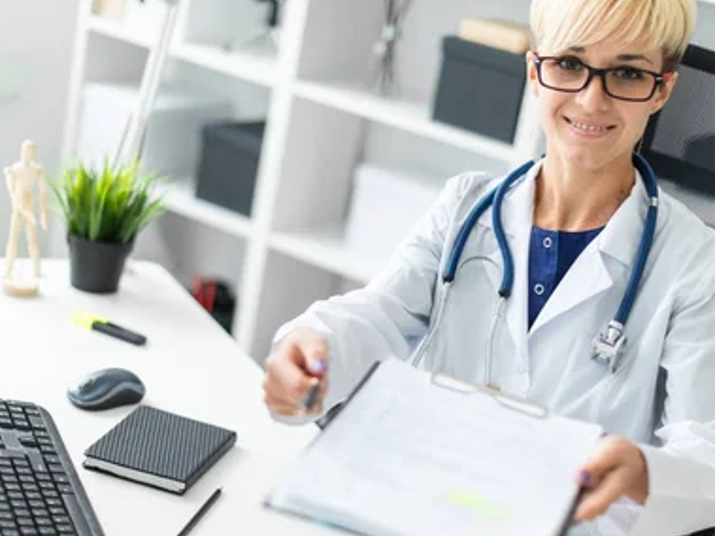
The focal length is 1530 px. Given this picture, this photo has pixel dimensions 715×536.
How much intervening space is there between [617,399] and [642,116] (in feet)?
1.15

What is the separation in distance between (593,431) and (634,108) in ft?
1.74

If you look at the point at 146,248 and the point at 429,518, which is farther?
the point at 146,248

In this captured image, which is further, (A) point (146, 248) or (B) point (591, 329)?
(A) point (146, 248)

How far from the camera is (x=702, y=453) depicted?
5.52 feet

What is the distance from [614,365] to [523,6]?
135 centimetres

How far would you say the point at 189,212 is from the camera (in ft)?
10.6

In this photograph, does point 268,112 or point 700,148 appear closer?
point 700,148

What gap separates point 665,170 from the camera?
6.66 feet

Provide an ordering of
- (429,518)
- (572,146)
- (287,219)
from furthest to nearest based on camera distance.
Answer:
(287,219) → (572,146) → (429,518)

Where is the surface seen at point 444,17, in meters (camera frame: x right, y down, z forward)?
(0.18, -0.51, 3.15)

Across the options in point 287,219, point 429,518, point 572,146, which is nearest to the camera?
point 429,518

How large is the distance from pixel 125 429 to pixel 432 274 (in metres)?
0.46

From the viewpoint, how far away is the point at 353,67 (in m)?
3.17

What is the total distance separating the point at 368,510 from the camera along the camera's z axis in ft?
4.35

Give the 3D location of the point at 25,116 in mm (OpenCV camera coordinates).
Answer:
(-735, -336, 3423)

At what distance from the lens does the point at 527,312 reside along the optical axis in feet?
6.32

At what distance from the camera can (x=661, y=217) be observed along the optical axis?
1931 mm

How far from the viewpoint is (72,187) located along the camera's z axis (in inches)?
90.8

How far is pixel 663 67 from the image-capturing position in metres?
1.88

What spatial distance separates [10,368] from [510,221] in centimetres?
67

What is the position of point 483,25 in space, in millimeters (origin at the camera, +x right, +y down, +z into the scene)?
(235, -449, 2840)

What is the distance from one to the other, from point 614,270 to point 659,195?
12cm
